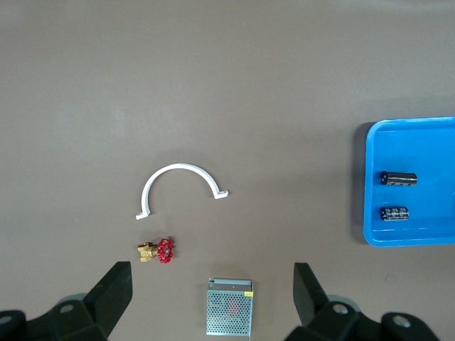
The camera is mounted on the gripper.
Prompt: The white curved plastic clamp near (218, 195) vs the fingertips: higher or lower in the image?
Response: higher

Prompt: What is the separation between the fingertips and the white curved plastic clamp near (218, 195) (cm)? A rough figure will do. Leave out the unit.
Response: 40

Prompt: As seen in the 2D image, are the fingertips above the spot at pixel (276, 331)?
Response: yes

